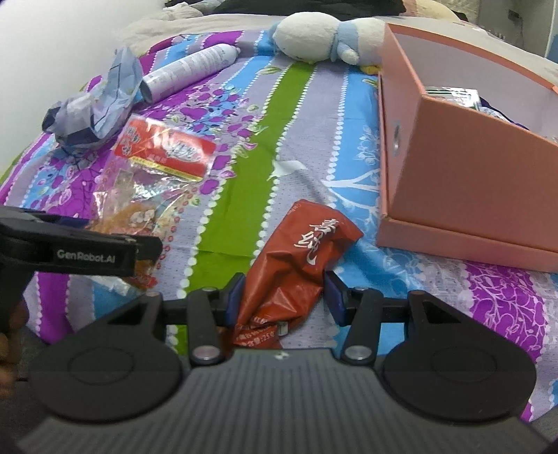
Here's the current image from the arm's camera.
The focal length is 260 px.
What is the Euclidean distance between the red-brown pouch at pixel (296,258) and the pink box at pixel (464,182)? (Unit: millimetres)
roughly 107 millimetres
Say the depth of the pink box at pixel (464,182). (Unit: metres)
Roughly 0.123 metres.
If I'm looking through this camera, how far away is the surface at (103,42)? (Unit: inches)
Close to 36.7 inches.
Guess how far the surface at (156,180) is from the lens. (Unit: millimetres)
224 millimetres, roughly.
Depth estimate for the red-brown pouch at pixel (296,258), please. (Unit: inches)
It's roughly 5.3 inches from the lens.
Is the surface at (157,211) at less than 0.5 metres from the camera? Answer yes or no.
Yes
